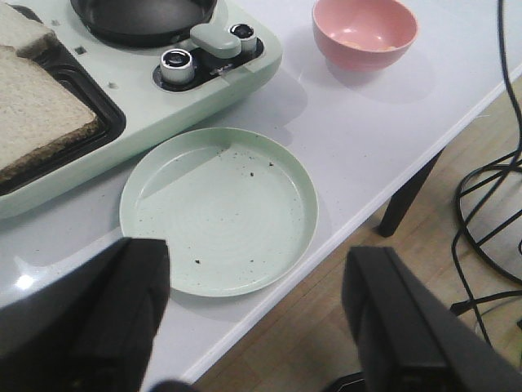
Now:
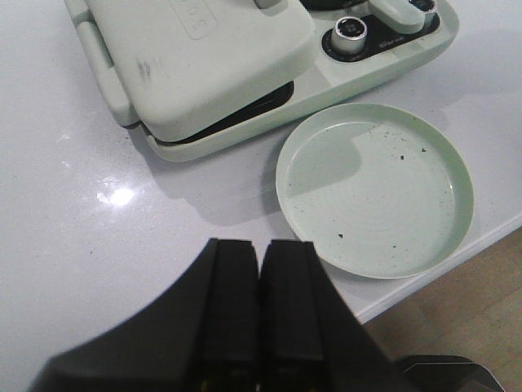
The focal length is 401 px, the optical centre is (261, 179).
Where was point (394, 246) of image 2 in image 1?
[251, 260]
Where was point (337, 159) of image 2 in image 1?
[188, 186]
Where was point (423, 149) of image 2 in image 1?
[271, 164]
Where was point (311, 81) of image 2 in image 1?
[145, 112]
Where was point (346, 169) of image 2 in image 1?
[198, 194]
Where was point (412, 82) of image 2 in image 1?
[255, 105]
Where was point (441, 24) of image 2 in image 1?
[265, 48]
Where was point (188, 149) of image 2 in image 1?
[5, 203]
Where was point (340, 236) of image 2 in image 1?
[197, 262]
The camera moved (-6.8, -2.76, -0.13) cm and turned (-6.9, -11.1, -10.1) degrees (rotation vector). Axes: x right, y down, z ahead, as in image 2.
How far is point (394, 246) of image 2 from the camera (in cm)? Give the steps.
In image 1: (251, 260)
Lens distortion: small
Corrected for the turn = (251, 260) rotated by (6.9, 11.1, 10.1) degrees = (319, 215)
Shift in x = 319 − 394 = -75 px
Pixels from centre = 319 − 261 = 58 px
Depth = (focal length × move right − pixels from centre × move ahead) ÷ shift = (401 × (-6.8) − 58 × (-0.13)) ÷ (-75) = (-2726.8 − (-7.54)) ÷ (-75) = -2719.26 ÷ (-75) = 36.3 cm
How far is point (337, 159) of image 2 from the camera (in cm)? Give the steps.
In image 1: (188, 186)
Lens distortion: small
Corrected for the turn = (188, 186) rotated by (6.9, 11.1, 10.1) degrees = (270, 132)
Shift in x = 270 − 337 = -67 px
Pixels from centre = 270 − 261 = 9 px
Depth = (focal length × move right − pixels from centre × move ahead) ÷ shift = (401 × (-6.8) − 9 × (-0.13)) ÷ (-67) = (-2726.8 − (-1.17)) ÷ (-67) = -2725.63 ÷ (-67) = 40.7 cm
